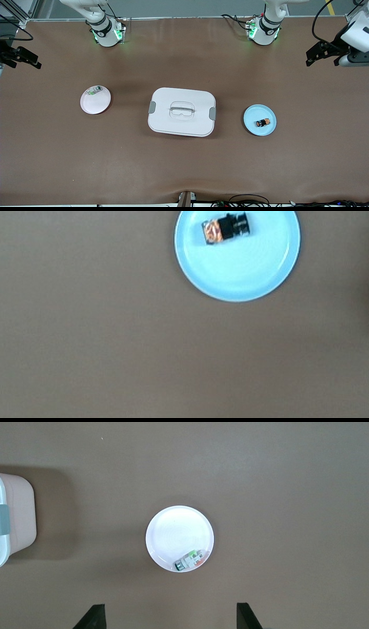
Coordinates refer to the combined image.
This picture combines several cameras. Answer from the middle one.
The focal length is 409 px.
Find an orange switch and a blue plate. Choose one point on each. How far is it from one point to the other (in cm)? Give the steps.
Orange switch: at (223, 230), depth ≈ 59.0 cm
Blue plate: at (267, 267), depth ≈ 62.0 cm
Offset across the image ≈ 8.5 cm
Depth offset = 62.0 − 59.0 = 3.0 cm
Total distance = √(offset across the image² + depth offset²) = √(8.5² + 3.0²) = 9.0 cm
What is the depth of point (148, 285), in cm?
64.0
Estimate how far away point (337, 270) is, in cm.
62.5
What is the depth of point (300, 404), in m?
0.66
